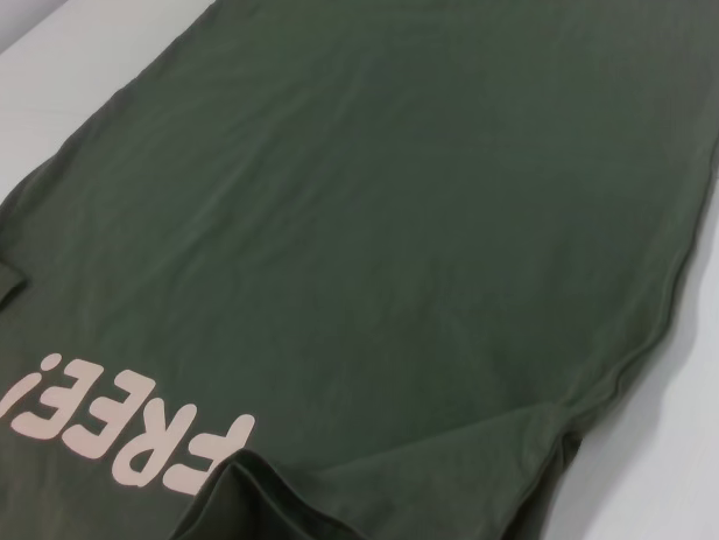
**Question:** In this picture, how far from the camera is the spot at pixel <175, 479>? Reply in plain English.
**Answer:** The spot at pixel <175, 479> is at a depth of 13.7 inches.

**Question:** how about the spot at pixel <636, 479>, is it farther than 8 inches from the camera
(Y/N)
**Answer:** Y

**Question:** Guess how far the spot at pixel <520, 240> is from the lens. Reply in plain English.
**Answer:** The estimated depth of the spot at pixel <520, 240> from the camera is 15.4 inches.

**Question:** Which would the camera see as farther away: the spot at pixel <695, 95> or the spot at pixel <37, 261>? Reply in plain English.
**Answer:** In this photo, of the spot at pixel <695, 95> and the spot at pixel <37, 261>, the more distant one is the spot at pixel <37, 261>.

